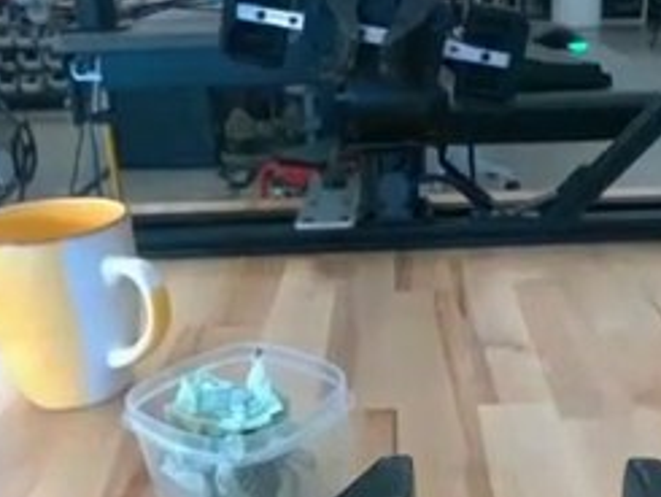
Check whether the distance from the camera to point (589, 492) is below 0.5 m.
yep
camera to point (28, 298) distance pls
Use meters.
0.381 m
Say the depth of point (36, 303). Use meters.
0.382 m
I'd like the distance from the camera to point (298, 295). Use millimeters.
477 mm
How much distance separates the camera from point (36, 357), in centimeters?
38.9 cm
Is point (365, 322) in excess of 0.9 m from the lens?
nope
